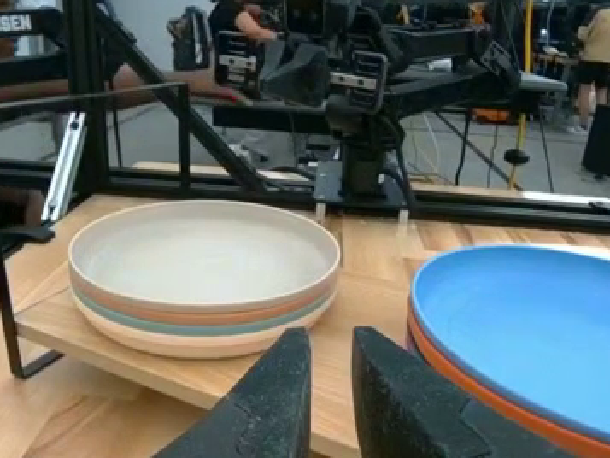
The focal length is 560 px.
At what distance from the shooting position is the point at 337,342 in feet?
1.17

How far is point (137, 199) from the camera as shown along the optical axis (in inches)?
28.29

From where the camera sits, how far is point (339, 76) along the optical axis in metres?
0.56

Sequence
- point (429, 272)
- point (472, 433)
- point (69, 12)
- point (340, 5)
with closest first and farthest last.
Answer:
point (472, 433)
point (429, 272)
point (340, 5)
point (69, 12)

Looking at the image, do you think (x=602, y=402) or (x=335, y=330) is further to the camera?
(x=335, y=330)

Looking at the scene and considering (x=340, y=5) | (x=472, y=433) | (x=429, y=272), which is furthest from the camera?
(x=340, y=5)

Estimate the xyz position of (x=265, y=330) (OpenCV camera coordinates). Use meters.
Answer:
(-0.024, 0.061, 0.327)

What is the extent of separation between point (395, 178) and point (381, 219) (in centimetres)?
7.5

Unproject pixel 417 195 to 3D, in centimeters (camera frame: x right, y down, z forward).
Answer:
(15.4, -4.5, 76.5)

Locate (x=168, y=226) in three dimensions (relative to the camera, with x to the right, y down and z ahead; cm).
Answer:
(-11.3, -0.2, 45.4)

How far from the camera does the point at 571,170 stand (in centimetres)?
379.6

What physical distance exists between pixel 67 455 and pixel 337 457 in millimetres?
157

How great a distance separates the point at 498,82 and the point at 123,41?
525 millimetres

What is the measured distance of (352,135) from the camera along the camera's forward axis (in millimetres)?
697

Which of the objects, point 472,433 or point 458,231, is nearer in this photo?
point 472,433

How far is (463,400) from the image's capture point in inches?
2.90

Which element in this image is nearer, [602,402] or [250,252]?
[602,402]

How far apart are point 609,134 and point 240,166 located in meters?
3.72

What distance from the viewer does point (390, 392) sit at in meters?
0.08

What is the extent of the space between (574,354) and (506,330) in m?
0.04

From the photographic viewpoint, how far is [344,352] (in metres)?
0.35

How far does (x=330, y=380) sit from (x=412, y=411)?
256mm

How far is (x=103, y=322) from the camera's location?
0.32 m
